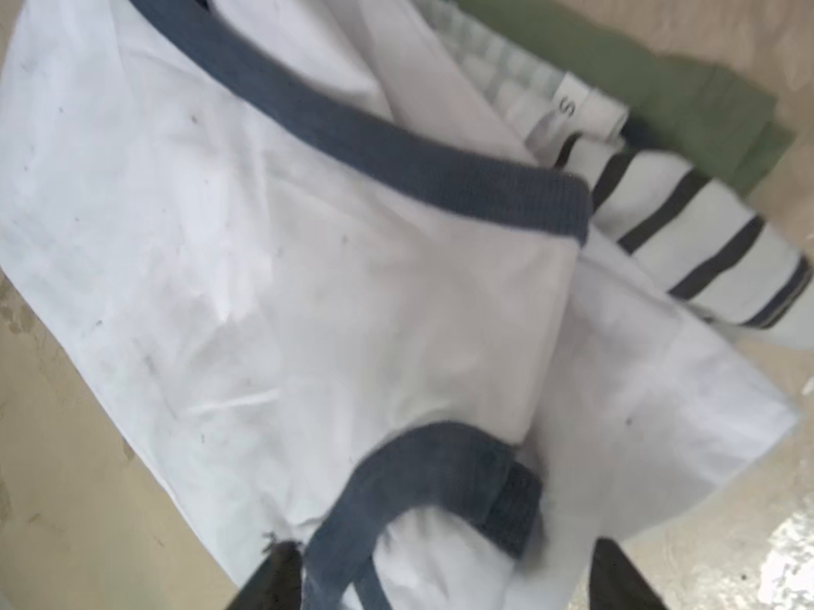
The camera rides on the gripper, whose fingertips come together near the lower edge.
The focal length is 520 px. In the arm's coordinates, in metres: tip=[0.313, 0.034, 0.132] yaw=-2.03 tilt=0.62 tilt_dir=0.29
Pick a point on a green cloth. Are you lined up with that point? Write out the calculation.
Green cloth: at (700, 109)
Spot straight below the gripper: (581, 418)
Offset right in the image ≈ 0.040 m
Offset up in the image ≈ 0.100 m
Image right, in the arm's axes = (cos(yaw), sin(yaw)) = (cos(-2.03), sin(-2.03)) = (-0.443, -0.896)
Image up, in the arm's axes = (-sin(yaw), cos(yaw)) = (0.896, -0.443)
Move = offset right * image right + offset up * image up = 0.040 * (-0.443, -0.896) + 0.100 * (0.896, -0.443) = (0.072, -0.080) m
Target = tip + move = (0.313, 0.034) + (0.072, -0.080) = (0.385, -0.046) m
Distance to move = sqrt(0.072^2 + (-0.080)^2) = 0.108 m
Lined up (within 0.02 m)? 0.108 >= 0.02, so no
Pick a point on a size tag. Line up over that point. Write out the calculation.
Size tag: at (587, 112)
Spot straight below the gripper: (581, 418)
Offset right in the image ≈ 0.010 m
Offset up in the image ≈ 0.097 m
Image right, in the arm's axes = (cos(yaw), sin(yaw)) = (cos(-2.03), sin(-2.03)) = (-0.443, -0.896)
Image up, in the arm's axes = (-sin(yaw), cos(yaw)) = (0.896, -0.443)
Move = offset right * image right + offset up * image up = 0.010 * (-0.443, -0.896) + 0.097 * (0.896, -0.443) = (0.082, -0.052) m
Target = tip + move = (0.313, 0.034) + (0.082, -0.052) = (0.395, -0.018) m
Distance to move = sqrt(0.082^2 + (-0.052)^2) = 0.097 m
Already lined up (within 0.02 m)? 0.097 >= 0.02, so no
